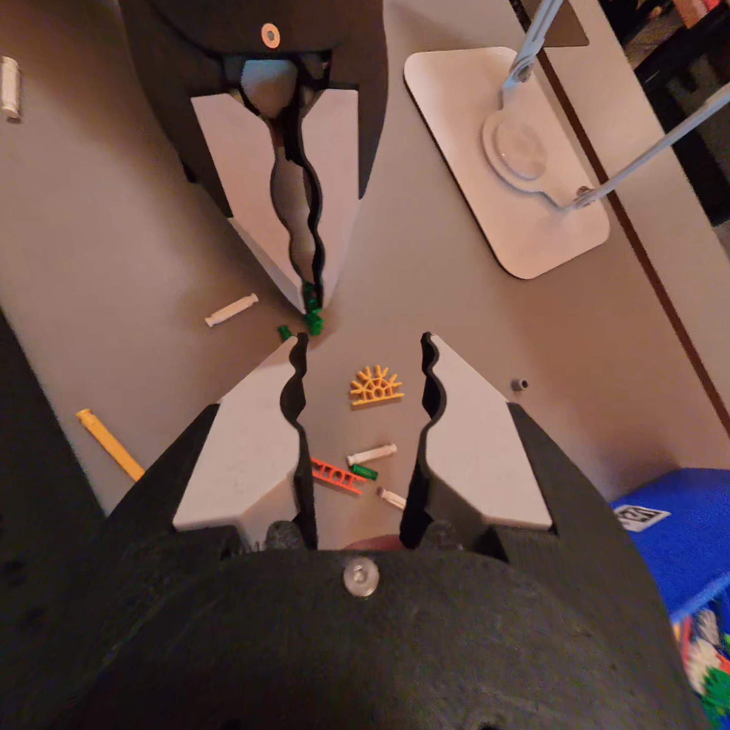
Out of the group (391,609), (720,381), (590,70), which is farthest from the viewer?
(590,70)

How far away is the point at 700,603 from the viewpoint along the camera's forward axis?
0.130 meters

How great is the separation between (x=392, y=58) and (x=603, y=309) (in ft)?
0.992

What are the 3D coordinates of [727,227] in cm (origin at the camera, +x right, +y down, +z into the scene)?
(257.7, -97.8, 217.9)

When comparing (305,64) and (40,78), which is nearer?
(305,64)

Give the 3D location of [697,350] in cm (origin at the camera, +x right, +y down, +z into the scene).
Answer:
(36.9, -1.6, 34.0)

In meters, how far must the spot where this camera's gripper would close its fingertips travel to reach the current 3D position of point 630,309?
0.320

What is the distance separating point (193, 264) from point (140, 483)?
0.158 metres

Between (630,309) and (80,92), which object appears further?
(630,309)

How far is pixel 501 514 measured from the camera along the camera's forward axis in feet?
0.205

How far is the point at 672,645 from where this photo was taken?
4.6 cm

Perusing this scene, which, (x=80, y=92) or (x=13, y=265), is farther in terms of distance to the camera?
(x=80, y=92)

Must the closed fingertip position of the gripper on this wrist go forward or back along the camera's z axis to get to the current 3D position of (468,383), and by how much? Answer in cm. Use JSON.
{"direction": "back", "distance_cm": 5.3}

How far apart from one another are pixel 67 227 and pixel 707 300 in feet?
1.979

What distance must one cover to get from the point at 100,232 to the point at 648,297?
1.572 feet

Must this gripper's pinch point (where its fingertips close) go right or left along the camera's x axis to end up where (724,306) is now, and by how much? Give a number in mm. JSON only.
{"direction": "right", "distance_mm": 438}

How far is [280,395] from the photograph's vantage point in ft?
0.305

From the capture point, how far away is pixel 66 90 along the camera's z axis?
180mm

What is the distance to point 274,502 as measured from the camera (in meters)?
0.066

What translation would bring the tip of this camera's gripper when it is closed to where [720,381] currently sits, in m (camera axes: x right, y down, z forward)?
(0.397, 0.033, 0.190)

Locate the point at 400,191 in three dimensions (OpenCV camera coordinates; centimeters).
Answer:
(2.8, -14.0, 24.7)

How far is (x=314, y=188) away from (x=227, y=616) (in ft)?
0.515

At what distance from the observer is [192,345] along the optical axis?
0.589 ft

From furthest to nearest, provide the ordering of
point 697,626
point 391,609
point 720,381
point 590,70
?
1. point 590,70
2. point 720,381
3. point 697,626
4. point 391,609

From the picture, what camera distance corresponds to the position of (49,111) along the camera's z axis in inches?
6.92

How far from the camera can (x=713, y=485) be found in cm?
24.0

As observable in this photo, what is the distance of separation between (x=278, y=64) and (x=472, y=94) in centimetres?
25.6
